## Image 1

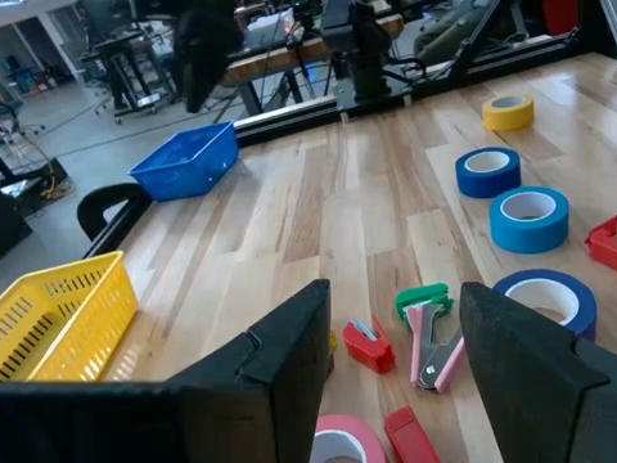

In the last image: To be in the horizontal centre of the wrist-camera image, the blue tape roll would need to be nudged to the left.
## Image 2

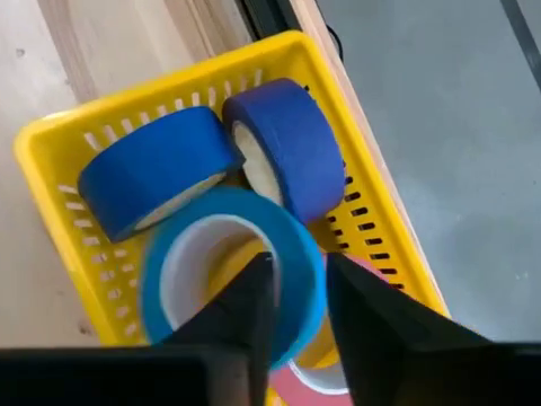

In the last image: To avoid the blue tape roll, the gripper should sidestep right.
